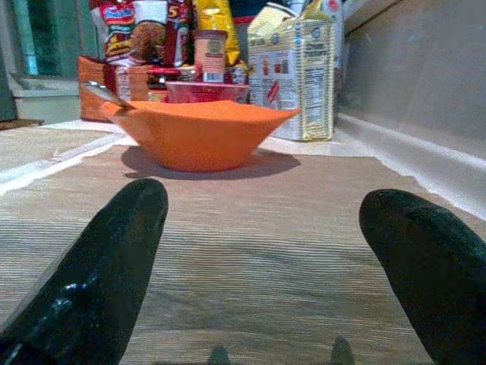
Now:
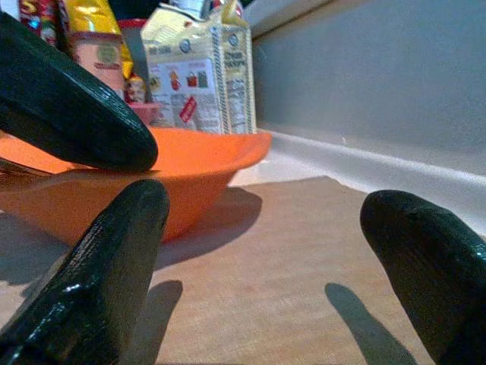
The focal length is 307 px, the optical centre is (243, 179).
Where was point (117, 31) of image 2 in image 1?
[230, 27]
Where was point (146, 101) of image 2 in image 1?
[244, 83]
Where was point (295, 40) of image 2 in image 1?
[380, 31]
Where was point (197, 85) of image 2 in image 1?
[280, 71]
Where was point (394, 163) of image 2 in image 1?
[428, 147]
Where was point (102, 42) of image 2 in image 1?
[212, 37]
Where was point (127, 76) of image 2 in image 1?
[232, 63]
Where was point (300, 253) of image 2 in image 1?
[292, 191]
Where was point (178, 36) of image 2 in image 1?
[274, 30]
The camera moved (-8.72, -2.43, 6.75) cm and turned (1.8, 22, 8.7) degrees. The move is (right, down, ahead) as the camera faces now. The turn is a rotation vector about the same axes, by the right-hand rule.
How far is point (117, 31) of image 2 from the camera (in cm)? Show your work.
Match in image 1: (230, 27)
Lens distortion: small
Without the rotation = (230, 27) rotated by (-1.8, -22, -8.7) degrees = (80, 36)
Disparity in x = 80 - 117 = -37 px
Pixels from centre = 80 - 243 = -163 px
Depth = (focal length × move right - pixels from centre × move ahead) / disparity = (307 × (-8.72) - (-163) × 6.75) / (-37) = (-2677.04 - (-1100.25)) / (-37) = -1576.79 / (-37) = 42.6 cm
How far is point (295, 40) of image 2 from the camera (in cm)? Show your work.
Match in image 1: (380, 31)
Lens distortion: small
Without the rotation = (380, 31) rotated by (-1.8, -22, -8.7) degrees = (233, 44)
Disparity in x = 233 - 295 = -62 px
Pixels from centre = 233 - 243 = -10 px
Depth = (focal length × move right - pixels from centre × move ahead) / disparity = (307 × (-8.72) - (-10) × 6.75) / (-62) = (-2677.04 - (-67.5)) / (-62) = -2609.54 / (-62) = 42.1 cm
